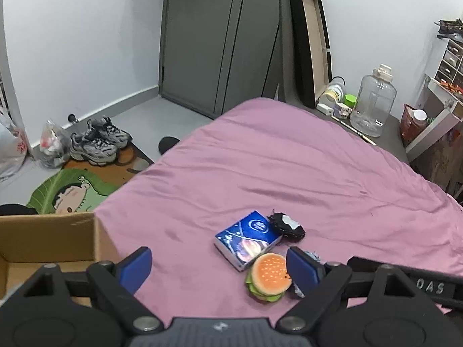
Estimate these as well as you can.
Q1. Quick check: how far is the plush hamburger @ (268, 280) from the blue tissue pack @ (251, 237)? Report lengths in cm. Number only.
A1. 6.1

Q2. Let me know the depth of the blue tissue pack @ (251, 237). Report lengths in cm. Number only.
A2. 30.1

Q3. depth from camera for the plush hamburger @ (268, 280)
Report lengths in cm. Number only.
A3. 25.9

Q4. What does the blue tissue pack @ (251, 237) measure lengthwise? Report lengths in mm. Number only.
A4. 73

